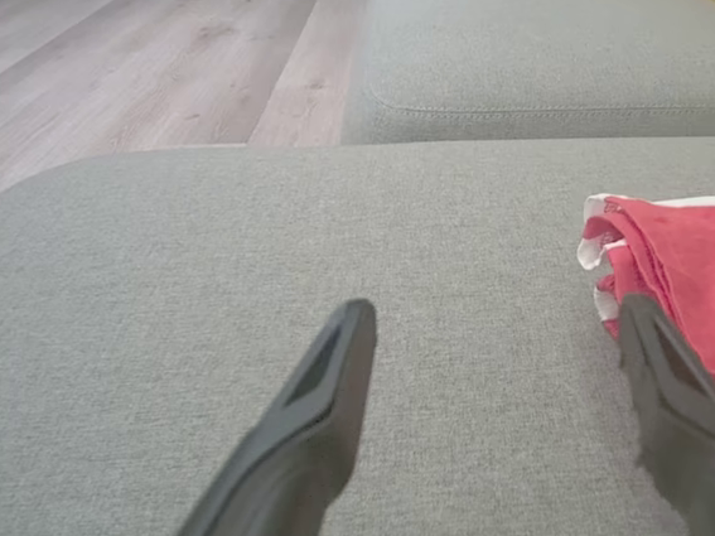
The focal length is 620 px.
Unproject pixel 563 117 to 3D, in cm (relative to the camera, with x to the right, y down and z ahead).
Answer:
(20.5, -15.2, 59.3)

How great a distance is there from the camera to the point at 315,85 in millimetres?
1620

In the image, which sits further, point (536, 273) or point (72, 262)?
point (72, 262)

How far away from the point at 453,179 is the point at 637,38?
42.5 cm

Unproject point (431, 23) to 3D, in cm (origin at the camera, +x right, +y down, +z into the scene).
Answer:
(9.1, -30.1, 75.2)

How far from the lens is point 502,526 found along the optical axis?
20.3 cm

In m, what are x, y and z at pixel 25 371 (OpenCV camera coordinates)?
(-0.140, 0.045, 0.298)

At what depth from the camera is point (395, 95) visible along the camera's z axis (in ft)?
2.099

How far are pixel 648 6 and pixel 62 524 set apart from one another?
0.841 meters

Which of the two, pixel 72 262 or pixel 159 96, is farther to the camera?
pixel 159 96

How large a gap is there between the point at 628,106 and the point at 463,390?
0.462 metres

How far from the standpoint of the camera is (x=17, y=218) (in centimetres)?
42.9

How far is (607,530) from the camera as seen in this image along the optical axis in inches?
7.68

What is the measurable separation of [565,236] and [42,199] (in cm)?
33.8

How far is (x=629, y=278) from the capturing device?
20.6 cm

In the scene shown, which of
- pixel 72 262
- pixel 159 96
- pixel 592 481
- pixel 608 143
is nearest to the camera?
pixel 592 481

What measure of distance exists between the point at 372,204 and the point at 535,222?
0.100 m

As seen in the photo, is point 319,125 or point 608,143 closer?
point 608,143

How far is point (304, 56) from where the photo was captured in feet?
5.936

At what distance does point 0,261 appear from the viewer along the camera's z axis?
382mm

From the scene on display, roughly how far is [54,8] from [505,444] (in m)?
2.620

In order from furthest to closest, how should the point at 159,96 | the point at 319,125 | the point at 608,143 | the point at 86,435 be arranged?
1. the point at 159,96
2. the point at 319,125
3. the point at 608,143
4. the point at 86,435

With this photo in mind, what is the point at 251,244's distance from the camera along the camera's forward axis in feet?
1.172
